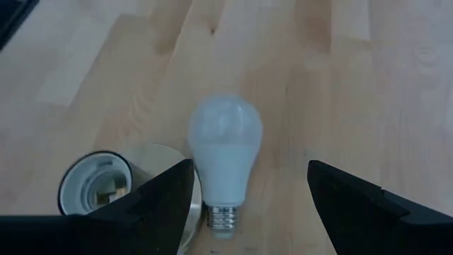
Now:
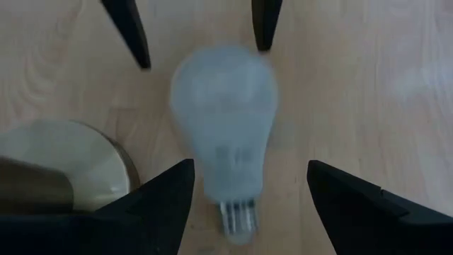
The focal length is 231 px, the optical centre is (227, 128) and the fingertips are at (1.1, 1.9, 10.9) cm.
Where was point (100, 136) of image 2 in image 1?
[182, 157]
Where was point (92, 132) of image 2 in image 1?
[177, 154]
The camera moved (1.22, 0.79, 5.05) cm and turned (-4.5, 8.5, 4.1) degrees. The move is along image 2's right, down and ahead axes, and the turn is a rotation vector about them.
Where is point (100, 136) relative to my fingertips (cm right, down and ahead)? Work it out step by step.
Match in image 1: (182, 157)
Lens distortion: small
Corrected for the turn = (182, 157) rotated by (4.5, -8.5, -4.1) degrees = (147, 144)
Disparity in x = 147 - 100 = 47 px
Pixels from centre = 147 - 227 = -80 px
Depth = (focal length * move right - pixels from centre * move ahead) / disparity = (231 * 1.22 - (-80) * 5.05) / 47 = (281.82 - (-404)) / 47 = 685.82 / 47 = 14.6 cm
Right of the camera = (x - centre x) * depth / focal length = (100 - 227) * 14.6 / 231 = -8.0 cm
Down from the camera = (y - centre y) * depth / focal length = (136 - 128) * 14.6 / 231 = 0.5 cm
Offset = (right, down, depth) - fingertips = (-8.0, 0.5, 14.6) - (1.1, 1.9, 10.9) = (-9.1, -1.4, 3.7) cm
Between the fingers? no
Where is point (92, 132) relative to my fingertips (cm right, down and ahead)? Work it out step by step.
Match in image 1: (177, 154)
Lens distortion: small
Corrected for the turn = (177, 154) rotated by (4.5, -8.5, -4.1) degrees = (142, 141)
Disparity in x = 142 - 92 = 50 px
Pixels from centre = 142 - 227 = -85 px
Depth = (focal length * move right - pixels from centre * move ahead) / disparity = (231 * 1.22 - (-85) * 5.05) / 50 = (281.82 - (-429.25)) / 50 = 711.07 / 50 = 14.2 cm
Right of the camera = (x - centre x) * depth / focal length = (92 - 227) * 14.2 / 231 = -8.3 cm
Down from the camera = (y - centre y) * depth / focal length = (132 - 128) * 14.2 / 231 = 0.2 cm
Offset = (right, down, depth) - fingertips = (-8.3, 0.2, 14.2) - (1.1, 1.9, 10.9) = (-9.4, -1.7, 3.3) cm
Between the fingers? no
